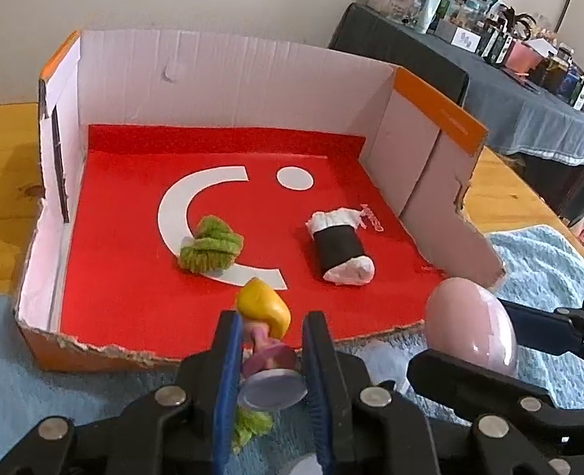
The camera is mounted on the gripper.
point <123, 268> depth estimate (centimeters):
22.3
farther of point <407, 407> and point <146, 355>:
point <146, 355>
point <568, 235> minus point <195, 135> depth (centimeters):
10.8
point <412, 271> depth (centimeters):
28.0
point <153, 328> distance from lens (centimeters):
19.7
direct distance point <123, 268>–point <412, 271> (centimeters):
20.0
range point <407, 407> to point <146, 355> (centimeters):
10.9
